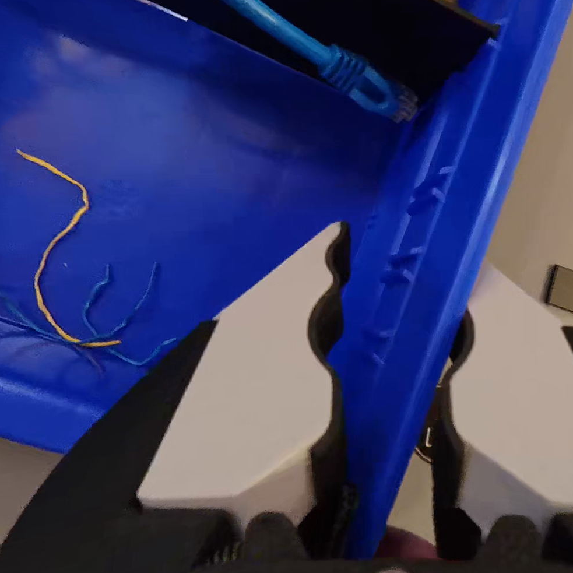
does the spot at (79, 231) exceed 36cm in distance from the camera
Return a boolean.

False

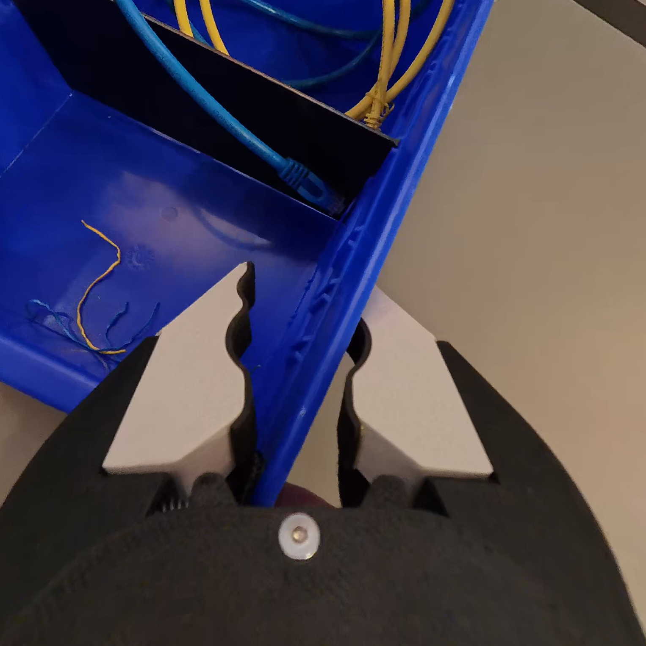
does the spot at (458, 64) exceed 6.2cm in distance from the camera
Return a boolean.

True

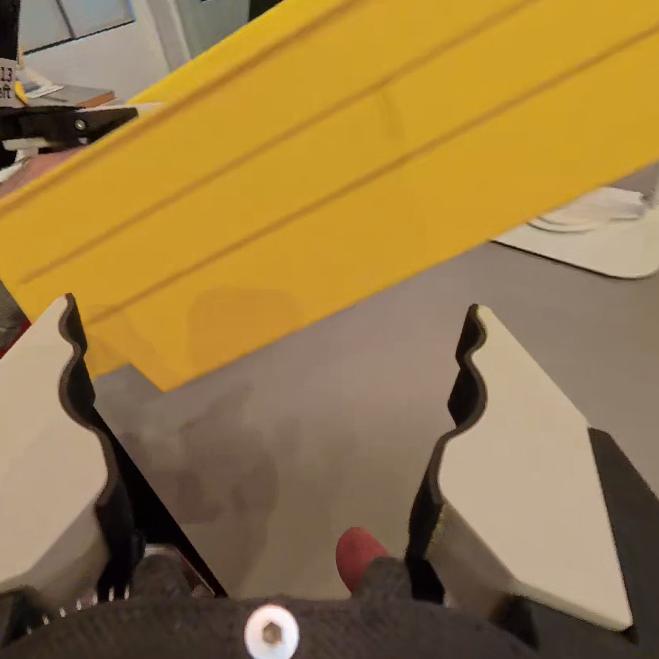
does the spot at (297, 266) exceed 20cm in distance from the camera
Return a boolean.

False

